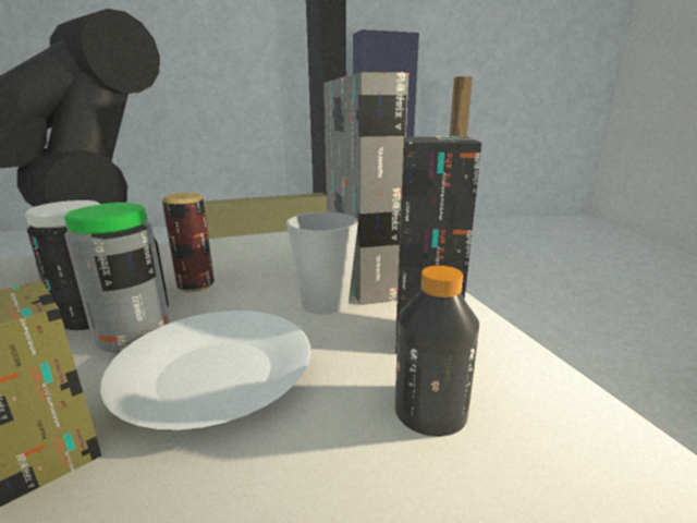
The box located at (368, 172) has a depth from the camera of 476 mm.
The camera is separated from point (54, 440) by 280 mm.
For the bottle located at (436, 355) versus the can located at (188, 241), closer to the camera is the bottle.
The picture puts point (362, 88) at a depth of 442 mm.
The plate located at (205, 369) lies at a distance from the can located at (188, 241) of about 214 mm.
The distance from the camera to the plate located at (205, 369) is 401 mm.
